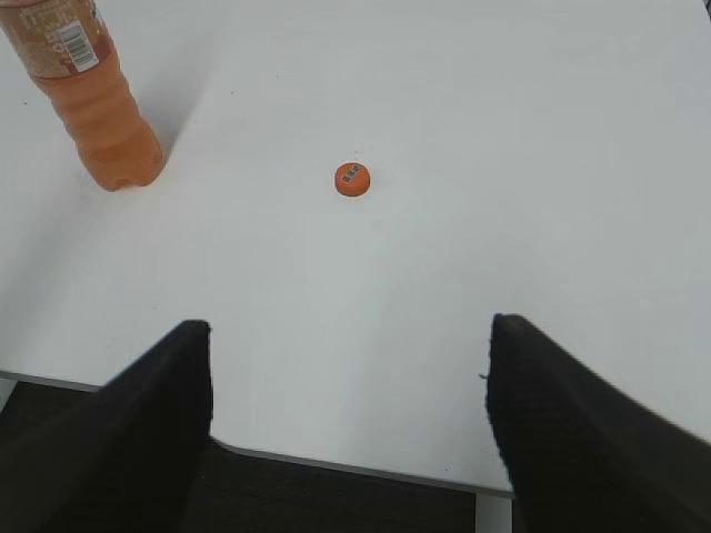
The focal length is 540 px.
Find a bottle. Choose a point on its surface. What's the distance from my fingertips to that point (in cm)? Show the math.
Where the fingertips would meet: pixel (353, 360), depth ≈ 12.1 cm
Bottle: pixel (60, 38), depth ≈ 35.6 cm
Ahead = object depth - fingertip depth = 35.6 - 12.1 = 23.5 cm
Right of the fingertips ≈ -19.2 cm
Down from the fingertips ≈ -16.0 cm
Distance = sqrt(ahead^2 + right^2 + down^2) = sqrt(23.5^2 + (-19.2)^2 + (-16.0)^2) = 34.3 cm
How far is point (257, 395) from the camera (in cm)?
35.6
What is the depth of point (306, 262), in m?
0.41
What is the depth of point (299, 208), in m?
0.45
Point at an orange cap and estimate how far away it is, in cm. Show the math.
Pixel: (351, 177)
Edge pixels: (336, 179), (370, 179)
Span in the image = 370 - 336 = 34 px
True span ≈ 2.8 cm
Depth = focal length * true span / span in the image = 540 * 2.8 / 34 = 44.5 cm
